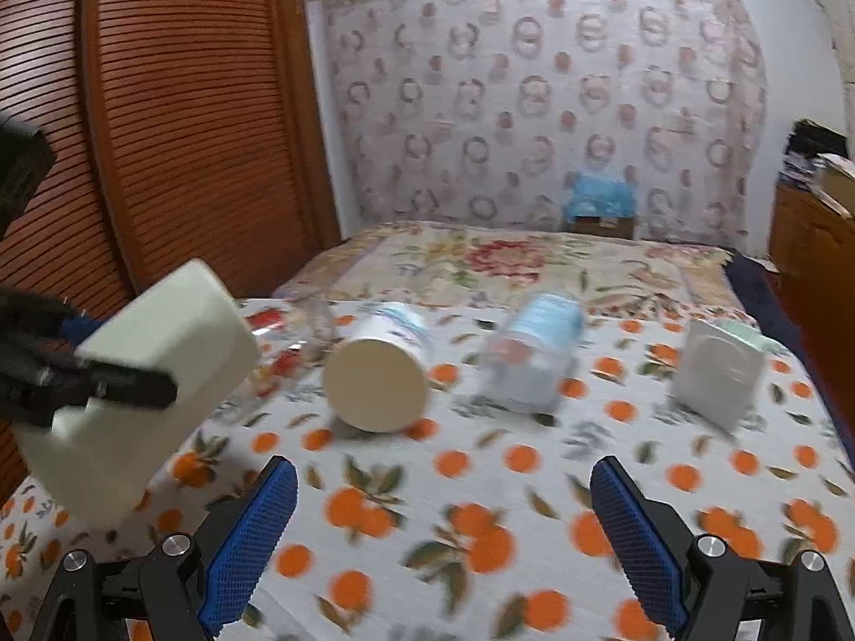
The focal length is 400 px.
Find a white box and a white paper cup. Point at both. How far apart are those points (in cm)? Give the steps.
White box: pixel (718, 374), depth ≈ 22.2 cm
White paper cup: pixel (378, 381), depth ≈ 24.4 cm
Gap across the image ≈ 22.1 cm
Depth gap = 24.4 - 22.2 = 2.2 cm
Distance = √(gap across the image² + depth gap²) = √(22.1² + 2.2²) = 22.2 cm
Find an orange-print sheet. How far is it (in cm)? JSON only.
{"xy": [479, 568], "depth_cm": 17.6}
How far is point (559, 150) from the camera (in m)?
1.792
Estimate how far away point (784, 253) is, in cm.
143.9
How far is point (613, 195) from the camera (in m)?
1.741
